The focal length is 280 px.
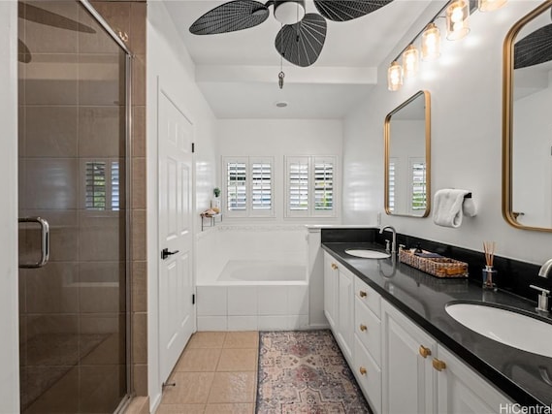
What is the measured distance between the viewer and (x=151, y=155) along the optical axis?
171cm

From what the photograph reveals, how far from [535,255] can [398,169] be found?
1.34 meters

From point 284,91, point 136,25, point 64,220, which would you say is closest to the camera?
point 64,220

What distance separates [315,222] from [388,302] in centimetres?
295

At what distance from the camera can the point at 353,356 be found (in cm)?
186

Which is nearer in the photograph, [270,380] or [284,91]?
[270,380]

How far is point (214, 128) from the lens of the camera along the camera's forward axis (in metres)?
3.92

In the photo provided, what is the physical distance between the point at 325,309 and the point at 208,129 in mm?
2463

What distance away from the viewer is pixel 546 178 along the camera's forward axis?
1152 millimetres

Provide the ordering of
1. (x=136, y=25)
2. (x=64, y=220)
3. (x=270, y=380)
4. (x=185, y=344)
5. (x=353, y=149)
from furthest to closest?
1. (x=353, y=149)
2. (x=185, y=344)
3. (x=270, y=380)
4. (x=136, y=25)
5. (x=64, y=220)

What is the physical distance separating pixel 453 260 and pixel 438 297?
1.83ft

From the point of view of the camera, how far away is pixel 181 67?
2.32m

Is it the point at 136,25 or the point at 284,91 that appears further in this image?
the point at 284,91

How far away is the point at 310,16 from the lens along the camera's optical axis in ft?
4.92

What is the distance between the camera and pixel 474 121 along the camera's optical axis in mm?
1553

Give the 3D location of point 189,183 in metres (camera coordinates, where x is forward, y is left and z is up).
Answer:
(2.56, 0.80, 0.22)

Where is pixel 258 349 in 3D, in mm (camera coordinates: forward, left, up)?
(2417, 153, -1230)

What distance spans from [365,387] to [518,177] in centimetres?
136

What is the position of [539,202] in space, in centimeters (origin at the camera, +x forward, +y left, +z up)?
(118, -108, 2)

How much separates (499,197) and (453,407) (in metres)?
1.01

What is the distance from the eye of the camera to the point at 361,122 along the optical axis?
3398 millimetres

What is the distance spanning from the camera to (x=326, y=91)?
310 cm
